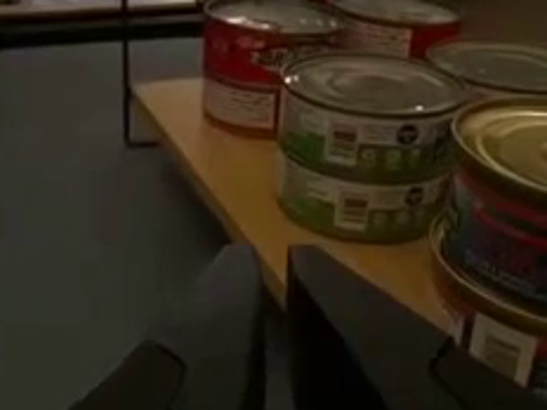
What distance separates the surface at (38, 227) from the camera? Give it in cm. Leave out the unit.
43.1
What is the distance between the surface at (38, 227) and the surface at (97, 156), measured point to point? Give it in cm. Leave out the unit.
9.8
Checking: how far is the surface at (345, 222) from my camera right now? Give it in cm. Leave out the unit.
35.0
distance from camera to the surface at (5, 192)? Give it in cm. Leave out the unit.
46.2
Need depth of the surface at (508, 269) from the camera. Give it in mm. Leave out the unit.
241
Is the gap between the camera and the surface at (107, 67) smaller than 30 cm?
no
